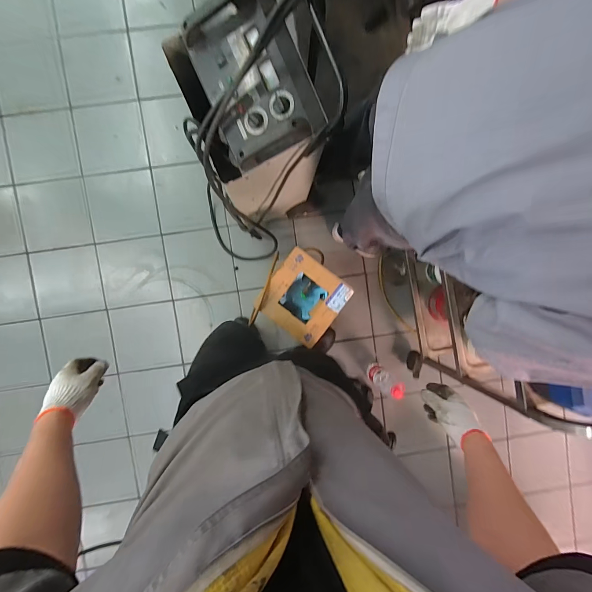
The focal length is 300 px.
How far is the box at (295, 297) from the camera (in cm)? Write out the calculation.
Edge pixels: (319, 262), (287, 334)
Physical span ≈ 27.1 cm
Span in pixels = √((319 - 287)² + (334 - 262)²) = 79 px
Distance from the camera = focal length · physical span / span in pixels = 300 · 27.1 / 79 = 102.9 cm
